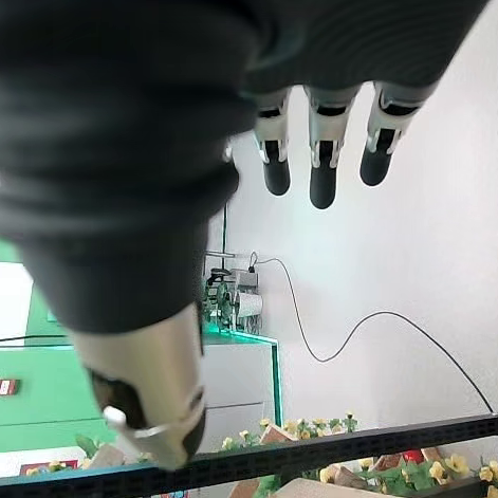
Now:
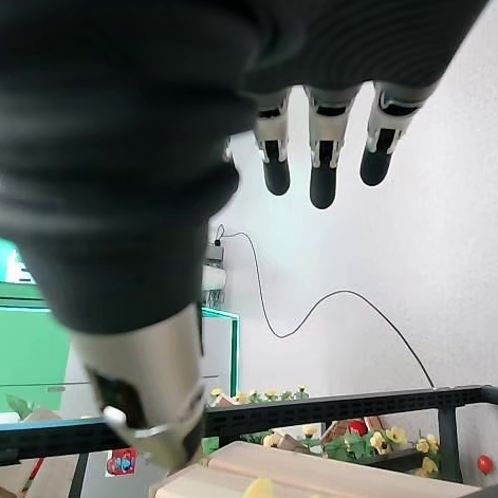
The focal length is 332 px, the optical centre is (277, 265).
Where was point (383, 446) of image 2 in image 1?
[443, 476]
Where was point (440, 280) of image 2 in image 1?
[487, 297]
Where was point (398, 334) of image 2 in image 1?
[447, 355]
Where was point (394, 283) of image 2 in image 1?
[438, 302]
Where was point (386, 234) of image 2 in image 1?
[423, 252]
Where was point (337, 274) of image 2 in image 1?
[376, 295]
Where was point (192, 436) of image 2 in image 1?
on the gripper
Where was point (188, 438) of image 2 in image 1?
on the gripper
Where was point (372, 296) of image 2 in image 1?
[415, 316]
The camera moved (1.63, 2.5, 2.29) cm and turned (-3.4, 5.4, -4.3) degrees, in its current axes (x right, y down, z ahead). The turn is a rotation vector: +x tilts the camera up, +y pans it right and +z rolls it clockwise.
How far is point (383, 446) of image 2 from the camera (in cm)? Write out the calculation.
Match in image 1: (443, 476)
Lens distortion: small
Corrected for the turn = (443, 476) rotated by (3.4, -5.4, 4.3) degrees = (387, 452)
Disparity in y = 452 - 446 = 6 px, too small to triangulate
Depth by eye ≈ 67.4 cm
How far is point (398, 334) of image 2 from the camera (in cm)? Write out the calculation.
Match in image 1: (447, 355)
Lens distortion: small
Corrected for the turn = (447, 355) rotated by (3.4, -5.4, 4.3) degrees = (401, 342)
Disparity in y = 342 - 334 = 8 px, too small to triangulate
Depth by eye ≈ 92.6 cm
